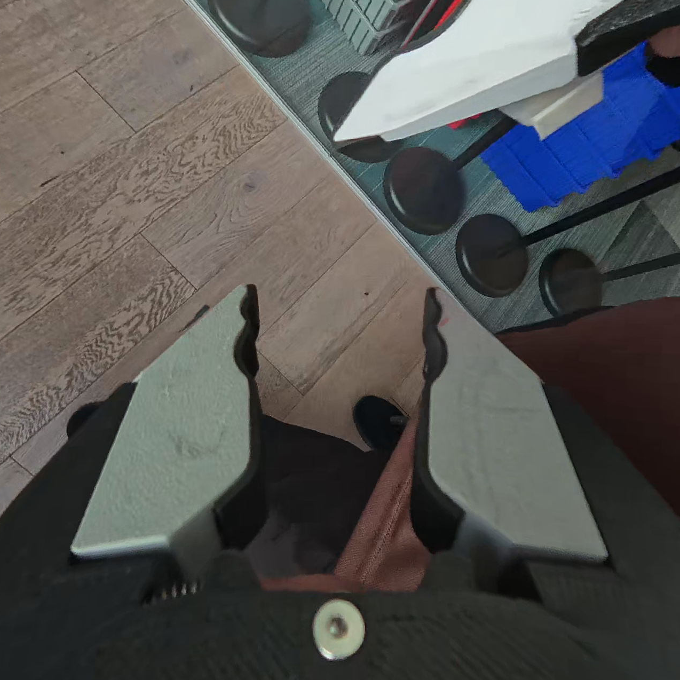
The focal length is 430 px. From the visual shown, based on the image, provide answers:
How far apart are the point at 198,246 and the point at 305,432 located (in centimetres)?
66.2

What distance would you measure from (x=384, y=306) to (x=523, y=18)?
100.5cm

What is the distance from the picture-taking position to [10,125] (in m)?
0.83

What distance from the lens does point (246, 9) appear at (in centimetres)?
101.7

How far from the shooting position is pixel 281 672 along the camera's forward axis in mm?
48

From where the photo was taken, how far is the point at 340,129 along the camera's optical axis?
12.3 cm

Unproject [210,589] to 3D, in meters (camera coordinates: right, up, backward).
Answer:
(-0.017, -0.032, -0.057)

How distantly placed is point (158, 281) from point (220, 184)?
0.866 feet

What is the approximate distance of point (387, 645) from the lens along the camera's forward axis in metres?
0.05

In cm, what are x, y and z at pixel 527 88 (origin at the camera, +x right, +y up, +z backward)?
(4.5, 6.1, -10.1)

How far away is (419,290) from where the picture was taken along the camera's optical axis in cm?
113.7

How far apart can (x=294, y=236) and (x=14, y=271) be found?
0.56m

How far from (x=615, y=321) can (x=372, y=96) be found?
0.20m

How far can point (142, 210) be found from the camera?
905mm

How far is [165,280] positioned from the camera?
90.9 cm

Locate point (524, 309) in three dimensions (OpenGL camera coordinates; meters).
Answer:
(0.548, 0.100, -1.274)

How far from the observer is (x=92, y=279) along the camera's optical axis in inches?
33.80
